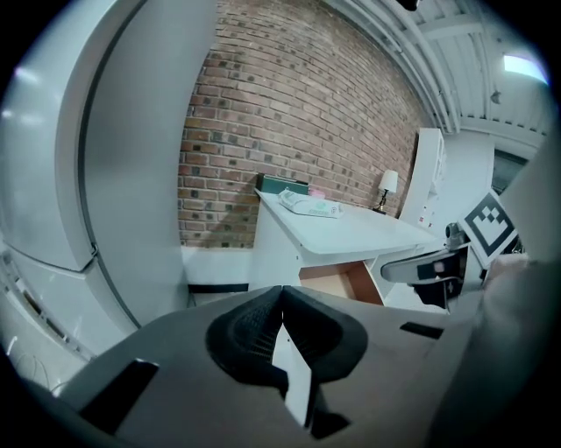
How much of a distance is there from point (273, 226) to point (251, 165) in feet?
1.386

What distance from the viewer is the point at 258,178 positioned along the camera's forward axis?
0.697 m

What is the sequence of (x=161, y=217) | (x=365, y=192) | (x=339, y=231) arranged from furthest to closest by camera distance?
(x=365, y=192) → (x=161, y=217) → (x=339, y=231)

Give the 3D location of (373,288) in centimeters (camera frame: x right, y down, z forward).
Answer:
(32.5, 24.3, 38.8)

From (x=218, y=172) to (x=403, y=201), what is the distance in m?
2.214

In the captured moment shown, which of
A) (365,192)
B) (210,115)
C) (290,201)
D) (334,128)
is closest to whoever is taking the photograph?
(290,201)

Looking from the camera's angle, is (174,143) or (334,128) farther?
(334,128)

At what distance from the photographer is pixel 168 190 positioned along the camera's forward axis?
1.438 feet

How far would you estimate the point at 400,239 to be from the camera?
387mm

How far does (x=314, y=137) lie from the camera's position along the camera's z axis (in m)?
0.748

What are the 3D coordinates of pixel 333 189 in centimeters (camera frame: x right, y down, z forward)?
(38.2, -23.6, 94.9)

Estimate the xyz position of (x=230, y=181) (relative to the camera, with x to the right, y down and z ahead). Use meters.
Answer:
(-0.290, -0.215, 0.682)

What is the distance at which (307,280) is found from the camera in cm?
45.0

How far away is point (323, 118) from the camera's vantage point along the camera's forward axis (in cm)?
71.4

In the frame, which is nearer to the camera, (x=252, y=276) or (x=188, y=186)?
(x=188, y=186)

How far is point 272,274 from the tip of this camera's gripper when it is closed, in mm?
361

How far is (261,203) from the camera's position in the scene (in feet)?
2.154

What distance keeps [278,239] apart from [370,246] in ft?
0.833

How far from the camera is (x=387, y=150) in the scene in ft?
3.366

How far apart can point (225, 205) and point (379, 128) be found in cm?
141.9

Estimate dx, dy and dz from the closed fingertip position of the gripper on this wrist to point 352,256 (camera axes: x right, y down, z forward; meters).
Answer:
(0.193, 0.051, 0.237)

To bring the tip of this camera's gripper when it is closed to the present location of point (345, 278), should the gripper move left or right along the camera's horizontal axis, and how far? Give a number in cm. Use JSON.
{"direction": "right", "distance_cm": 25.6}

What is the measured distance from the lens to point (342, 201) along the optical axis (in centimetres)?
102.7

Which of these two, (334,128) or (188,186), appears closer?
(188,186)

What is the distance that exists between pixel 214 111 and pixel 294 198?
64.6 cm

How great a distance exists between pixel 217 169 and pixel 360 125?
108.8 cm

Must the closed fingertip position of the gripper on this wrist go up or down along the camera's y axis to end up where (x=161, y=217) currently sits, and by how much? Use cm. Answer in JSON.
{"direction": "up", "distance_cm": 6.5}
